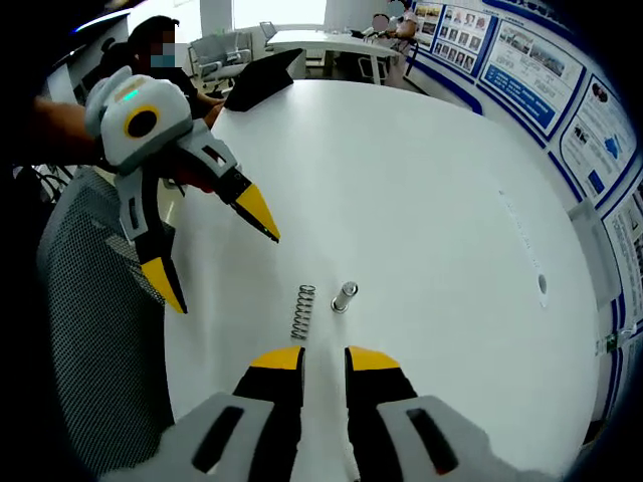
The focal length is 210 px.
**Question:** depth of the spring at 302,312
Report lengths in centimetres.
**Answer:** 19.9 cm

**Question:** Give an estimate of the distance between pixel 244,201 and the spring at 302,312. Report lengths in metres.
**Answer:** 0.117 m

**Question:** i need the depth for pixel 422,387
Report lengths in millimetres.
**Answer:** 169 mm

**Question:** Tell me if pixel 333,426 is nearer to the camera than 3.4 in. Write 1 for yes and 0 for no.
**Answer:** 0

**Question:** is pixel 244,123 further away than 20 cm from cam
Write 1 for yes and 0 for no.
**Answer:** 1

